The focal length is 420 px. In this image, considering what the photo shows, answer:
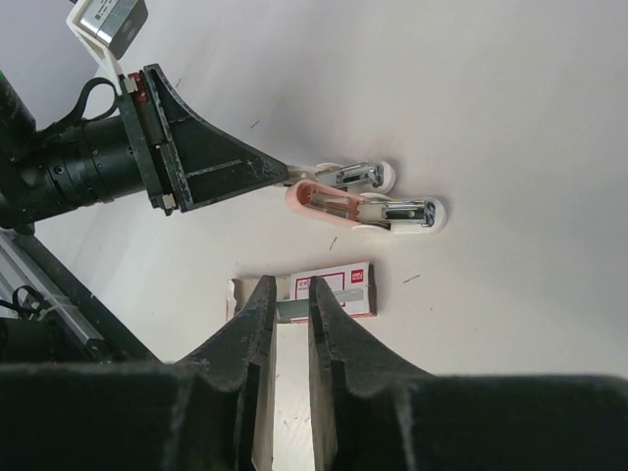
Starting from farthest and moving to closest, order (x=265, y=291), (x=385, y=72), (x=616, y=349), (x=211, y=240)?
1. (x=211, y=240)
2. (x=385, y=72)
3. (x=616, y=349)
4. (x=265, y=291)

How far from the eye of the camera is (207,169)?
298 mm

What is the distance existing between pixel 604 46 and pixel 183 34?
47.1 cm

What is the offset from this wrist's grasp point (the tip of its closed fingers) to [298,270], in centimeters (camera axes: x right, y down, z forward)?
(-0.6, 1.2, 20.4)

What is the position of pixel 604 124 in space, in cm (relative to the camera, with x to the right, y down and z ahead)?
(18.1, -6.9, 26.6)

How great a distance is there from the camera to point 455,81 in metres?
0.327

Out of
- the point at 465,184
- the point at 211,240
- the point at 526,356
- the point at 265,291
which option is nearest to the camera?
the point at 265,291

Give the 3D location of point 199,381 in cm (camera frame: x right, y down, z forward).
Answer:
(-0.9, 1.2, 3.4)

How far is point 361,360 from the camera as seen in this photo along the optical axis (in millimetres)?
78

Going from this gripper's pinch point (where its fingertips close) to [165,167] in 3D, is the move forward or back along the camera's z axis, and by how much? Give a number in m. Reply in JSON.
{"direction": "forward", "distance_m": 0.134}

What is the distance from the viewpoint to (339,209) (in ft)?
1.007

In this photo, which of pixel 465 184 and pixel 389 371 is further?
pixel 465 184

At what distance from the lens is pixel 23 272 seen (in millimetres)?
593

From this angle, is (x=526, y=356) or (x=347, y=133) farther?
(x=347, y=133)

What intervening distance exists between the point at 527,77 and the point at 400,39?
0.378 feet

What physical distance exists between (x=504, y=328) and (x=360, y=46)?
0.891 ft

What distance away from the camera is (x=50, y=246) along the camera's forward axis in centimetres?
57.7

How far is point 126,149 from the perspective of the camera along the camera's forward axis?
27.8 centimetres

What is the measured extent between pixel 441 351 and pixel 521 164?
0.445 ft

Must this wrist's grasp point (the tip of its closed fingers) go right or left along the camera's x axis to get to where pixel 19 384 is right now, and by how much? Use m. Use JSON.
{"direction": "left", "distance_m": 0.016}

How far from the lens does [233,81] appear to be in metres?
0.467

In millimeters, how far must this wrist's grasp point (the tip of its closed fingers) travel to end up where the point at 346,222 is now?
163

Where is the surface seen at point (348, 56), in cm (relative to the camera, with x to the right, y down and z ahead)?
(3.2, -16.6, 39.1)

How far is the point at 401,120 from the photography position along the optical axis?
343 mm

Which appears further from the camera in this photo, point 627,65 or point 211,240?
point 211,240

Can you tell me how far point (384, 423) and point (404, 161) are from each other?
1.022 feet

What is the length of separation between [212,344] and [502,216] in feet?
0.808
